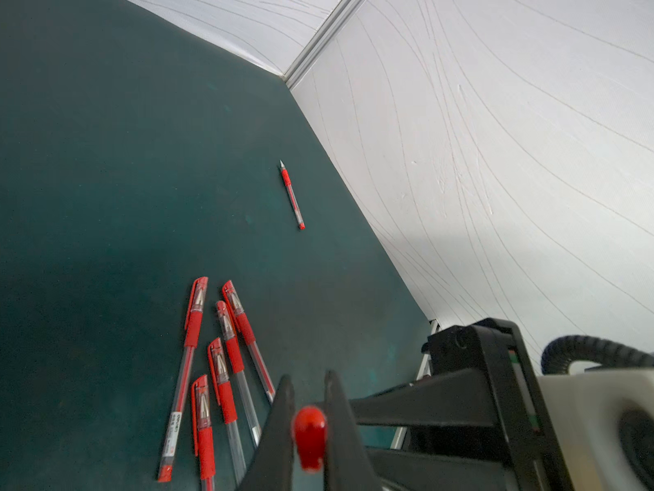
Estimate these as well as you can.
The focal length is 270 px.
Prompt: How far away does the surface at column 318, row 68 sit from the point where this was shot?
Response: about 73.3 centimeters

Prompt: Is the camera closer to the surface at column 610, row 64 than to the surface at column 232, row 286? (yes/no)
Response: no

Prompt: Tell me how far into the scene the surface at column 492, row 132 sits, measured from the camera.
Response: about 57.5 centimeters

Prompt: What's the camera's distance to the surface at column 245, row 99?
Response: about 51.3 centimeters

Prompt: Depth of the surface at column 502, row 363 from the viewer?
Response: about 14.2 centimeters

Prompt: Could you estimate how far the surface at column 70, row 67 is from the camera?
Response: about 25.8 centimeters

